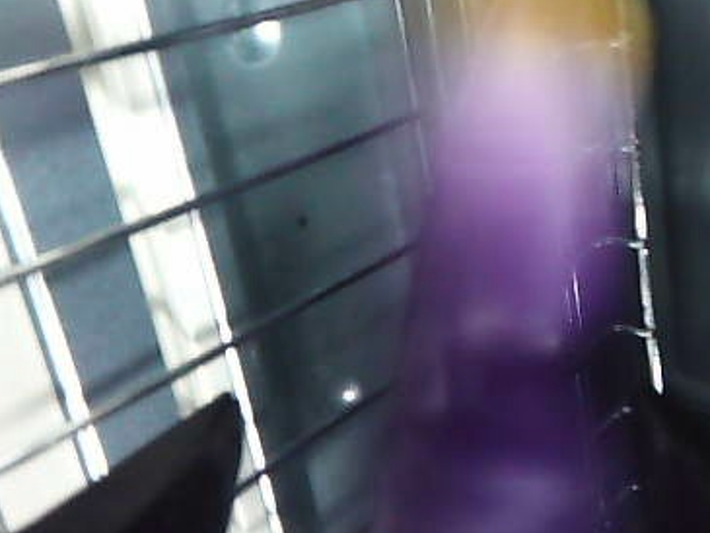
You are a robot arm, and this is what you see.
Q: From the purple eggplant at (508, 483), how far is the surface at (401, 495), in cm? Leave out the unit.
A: 1.9
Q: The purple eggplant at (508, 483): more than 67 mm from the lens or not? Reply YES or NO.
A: YES.
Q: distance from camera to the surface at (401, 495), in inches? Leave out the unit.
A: 6.2
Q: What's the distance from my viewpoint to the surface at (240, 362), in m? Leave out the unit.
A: 0.213
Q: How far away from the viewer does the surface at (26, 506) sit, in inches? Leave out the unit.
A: 7.9
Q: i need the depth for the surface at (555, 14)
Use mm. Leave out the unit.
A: 183
